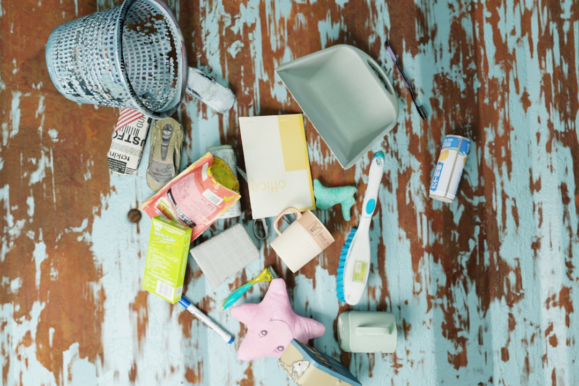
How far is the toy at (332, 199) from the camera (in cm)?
103.0
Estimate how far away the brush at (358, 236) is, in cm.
99.1
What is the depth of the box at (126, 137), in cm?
99.8
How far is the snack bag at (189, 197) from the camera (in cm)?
96.8
